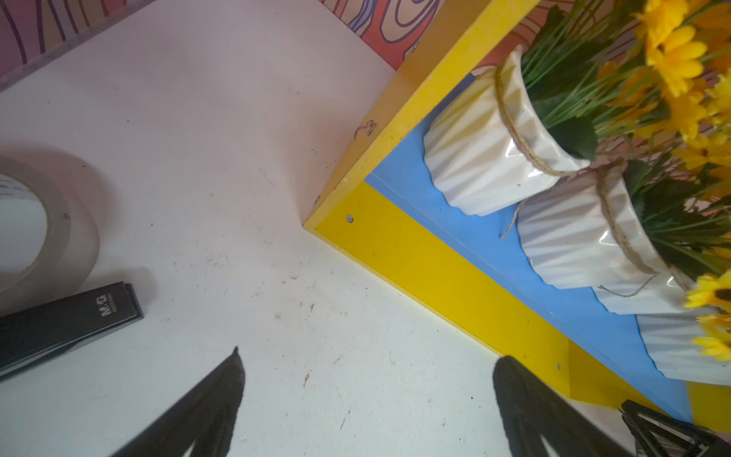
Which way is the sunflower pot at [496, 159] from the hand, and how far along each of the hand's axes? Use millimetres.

Right: 82 millimetres, then up: 50 millimetres, then forward: 99 millimetres.

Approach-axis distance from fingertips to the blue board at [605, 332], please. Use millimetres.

About 132 millimetres.

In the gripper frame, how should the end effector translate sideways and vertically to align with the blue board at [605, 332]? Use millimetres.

Right: 255 millimetres, then down: 131 millimetres.

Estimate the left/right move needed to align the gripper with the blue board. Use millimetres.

Right: 255 millimetres.

